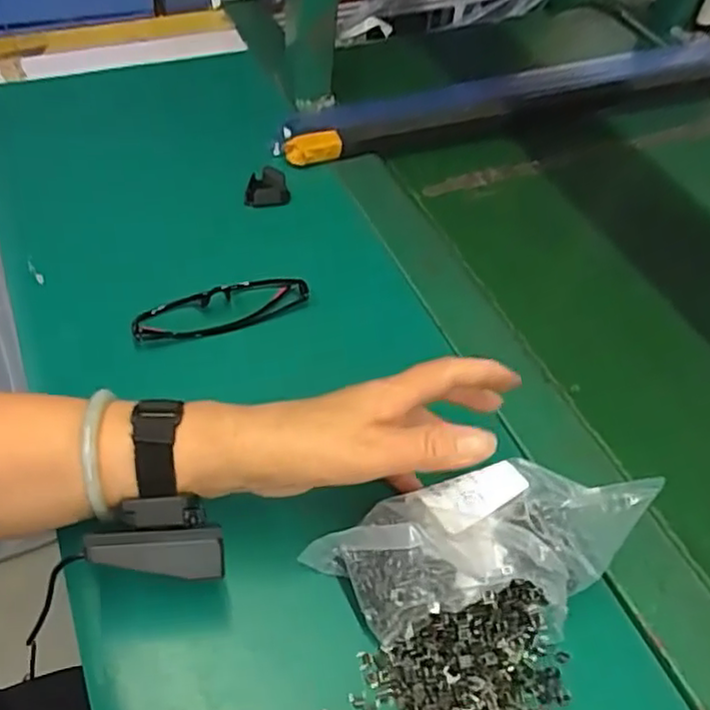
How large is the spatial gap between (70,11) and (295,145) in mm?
361

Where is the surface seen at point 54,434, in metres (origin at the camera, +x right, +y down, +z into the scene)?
(-0.149, 0.040, 0.302)

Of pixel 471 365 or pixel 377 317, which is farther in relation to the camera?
pixel 377 317

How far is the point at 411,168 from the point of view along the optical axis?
2.323 feet

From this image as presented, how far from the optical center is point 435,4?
0.992 m

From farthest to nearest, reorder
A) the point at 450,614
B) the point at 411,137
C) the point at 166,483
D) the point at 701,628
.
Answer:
the point at 411,137 → the point at 701,628 → the point at 450,614 → the point at 166,483

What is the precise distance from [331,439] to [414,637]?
0.404 ft

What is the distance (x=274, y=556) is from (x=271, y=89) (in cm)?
58.7

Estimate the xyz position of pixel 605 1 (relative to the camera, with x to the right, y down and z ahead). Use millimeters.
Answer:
(292, -422, 953)

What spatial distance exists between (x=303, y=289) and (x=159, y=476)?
243mm

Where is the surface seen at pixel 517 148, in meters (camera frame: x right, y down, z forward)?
(0.152, -0.198, 0.740)

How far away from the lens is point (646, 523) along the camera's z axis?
1.432ft

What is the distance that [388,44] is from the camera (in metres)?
0.888

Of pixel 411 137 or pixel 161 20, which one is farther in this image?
pixel 161 20

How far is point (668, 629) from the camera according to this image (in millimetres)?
388

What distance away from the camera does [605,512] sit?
0.362 m

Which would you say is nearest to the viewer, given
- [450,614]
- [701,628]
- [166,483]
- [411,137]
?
[166,483]

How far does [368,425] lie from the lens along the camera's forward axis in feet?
1.060

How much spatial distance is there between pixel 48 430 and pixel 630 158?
0.652m

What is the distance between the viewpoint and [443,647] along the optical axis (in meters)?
0.350

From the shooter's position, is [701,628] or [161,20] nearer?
[701,628]

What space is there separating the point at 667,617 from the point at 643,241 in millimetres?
461

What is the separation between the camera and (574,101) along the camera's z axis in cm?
72.5
